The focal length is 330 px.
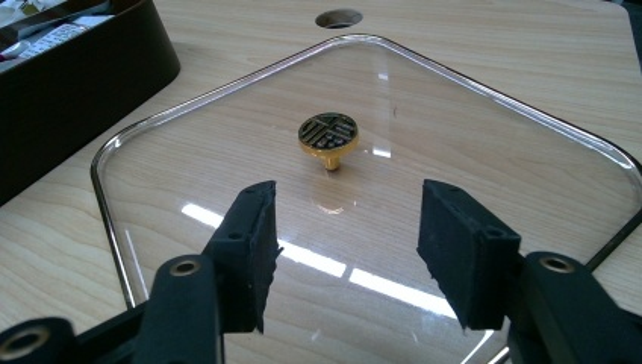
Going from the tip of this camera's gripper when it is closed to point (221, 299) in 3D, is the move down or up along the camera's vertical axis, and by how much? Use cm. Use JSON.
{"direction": "down", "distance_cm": 1.8}

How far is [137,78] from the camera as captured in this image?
0.857 ft

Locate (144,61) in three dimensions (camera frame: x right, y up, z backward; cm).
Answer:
(-14.1, 9.7, -26.3)

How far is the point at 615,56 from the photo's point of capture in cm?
24.7

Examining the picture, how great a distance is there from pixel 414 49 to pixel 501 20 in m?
0.096

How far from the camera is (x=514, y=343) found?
6.7 centimetres

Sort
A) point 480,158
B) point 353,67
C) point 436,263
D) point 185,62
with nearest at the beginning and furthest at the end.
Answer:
point 436,263, point 480,158, point 353,67, point 185,62

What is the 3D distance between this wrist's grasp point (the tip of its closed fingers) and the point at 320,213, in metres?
0.067

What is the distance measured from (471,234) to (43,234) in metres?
0.228

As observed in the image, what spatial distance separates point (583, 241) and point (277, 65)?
0.246 metres

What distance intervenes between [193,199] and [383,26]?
0.249 m

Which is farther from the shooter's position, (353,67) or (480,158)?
(353,67)

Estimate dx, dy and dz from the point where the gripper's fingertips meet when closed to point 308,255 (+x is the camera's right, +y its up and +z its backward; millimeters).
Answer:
(-15, -30, -50)

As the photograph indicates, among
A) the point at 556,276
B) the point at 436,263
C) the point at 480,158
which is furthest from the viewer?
the point at 480,158

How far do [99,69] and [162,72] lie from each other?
2.13 inches

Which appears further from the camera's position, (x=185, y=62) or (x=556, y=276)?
(x=185, y=62)

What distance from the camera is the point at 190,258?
0.226 feet

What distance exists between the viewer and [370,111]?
0.764 ft

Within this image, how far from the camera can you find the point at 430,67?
0.861 ft

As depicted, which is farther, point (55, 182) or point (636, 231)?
point (55, 182)

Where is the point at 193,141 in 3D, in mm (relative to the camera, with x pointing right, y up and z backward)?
(-90, 28, -232)

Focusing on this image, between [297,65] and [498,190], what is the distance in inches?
7.55

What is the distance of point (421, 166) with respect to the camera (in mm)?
193

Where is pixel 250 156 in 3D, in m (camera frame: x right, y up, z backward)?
(-0.045, 0.016, -0.215)

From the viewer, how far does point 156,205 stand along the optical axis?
19.5 centimetres

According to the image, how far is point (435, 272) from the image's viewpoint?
91 mm

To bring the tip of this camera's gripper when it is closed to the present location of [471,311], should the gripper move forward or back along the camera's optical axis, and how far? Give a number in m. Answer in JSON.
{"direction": "back", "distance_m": 0.038}
